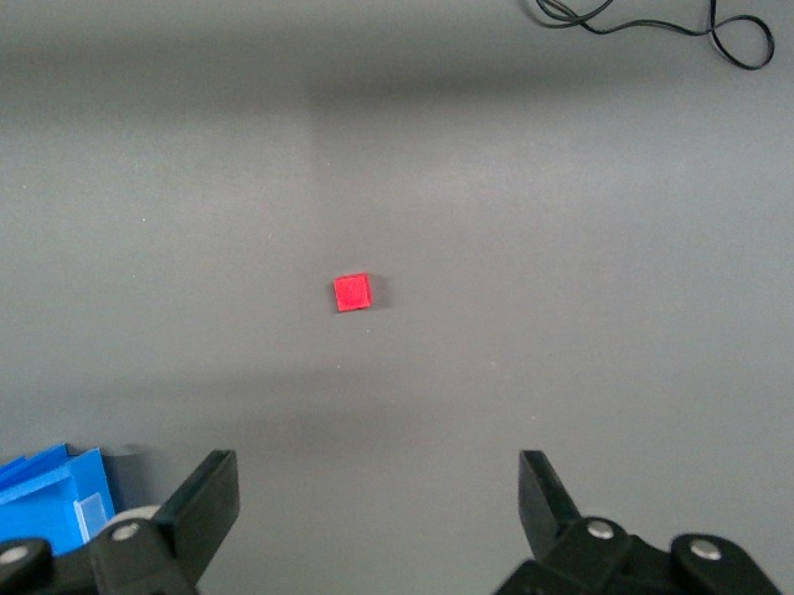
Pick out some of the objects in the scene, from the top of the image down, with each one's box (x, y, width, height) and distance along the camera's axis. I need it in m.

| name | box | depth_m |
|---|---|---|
| red cube | [334, 273, 38, 39] | 0.558 |
| blue box | [0, 444, 114, 111] | 0.547 |

